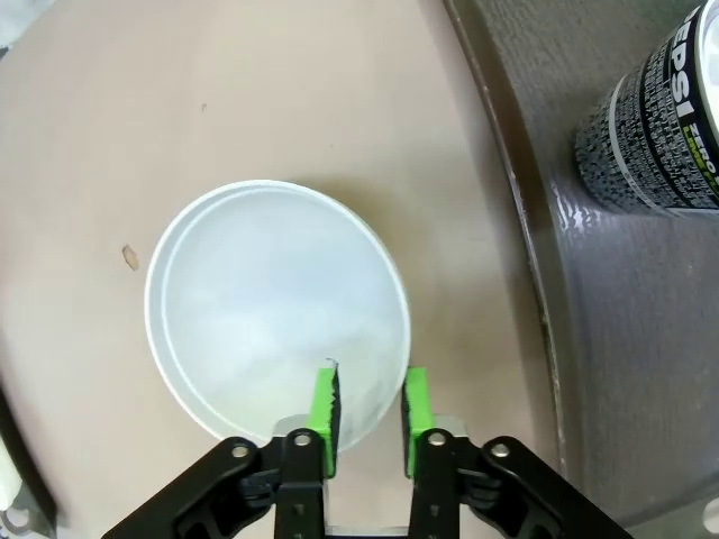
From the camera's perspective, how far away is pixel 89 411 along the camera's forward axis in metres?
0.25

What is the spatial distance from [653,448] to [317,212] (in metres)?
0.22

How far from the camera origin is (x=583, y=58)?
14.7 centimetres

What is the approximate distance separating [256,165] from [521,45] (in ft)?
0.45

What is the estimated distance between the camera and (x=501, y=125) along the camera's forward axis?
0.529 ft

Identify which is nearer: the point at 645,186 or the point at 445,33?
the point at 645,186

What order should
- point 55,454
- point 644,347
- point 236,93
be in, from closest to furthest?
point 644,347
point 236,93
point 55,454

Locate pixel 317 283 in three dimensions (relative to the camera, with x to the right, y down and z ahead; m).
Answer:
(-0.020, 0.003, 0.189)

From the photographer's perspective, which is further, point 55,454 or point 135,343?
point 55,454

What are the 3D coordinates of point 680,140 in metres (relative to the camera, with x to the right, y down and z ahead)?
(0.068, -0.029, 0.064)

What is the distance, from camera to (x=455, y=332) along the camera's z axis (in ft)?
0.60

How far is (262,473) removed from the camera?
0.10 metres

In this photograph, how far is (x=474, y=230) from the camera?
0.576ft

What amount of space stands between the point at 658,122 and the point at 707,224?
0.12 metres

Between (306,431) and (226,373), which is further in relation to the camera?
(226,373)

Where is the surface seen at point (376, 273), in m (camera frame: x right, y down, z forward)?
(0.007, -0.002, 0.180)

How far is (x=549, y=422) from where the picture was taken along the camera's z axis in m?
0.18

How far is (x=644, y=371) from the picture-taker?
0.536ft

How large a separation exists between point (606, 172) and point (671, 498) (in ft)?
0.68

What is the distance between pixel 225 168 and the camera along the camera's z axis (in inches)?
7.66

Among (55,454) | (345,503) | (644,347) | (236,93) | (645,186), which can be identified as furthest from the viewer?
(55,454)

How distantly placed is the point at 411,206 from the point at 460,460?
0.11 m

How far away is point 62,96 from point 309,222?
0.713 feet
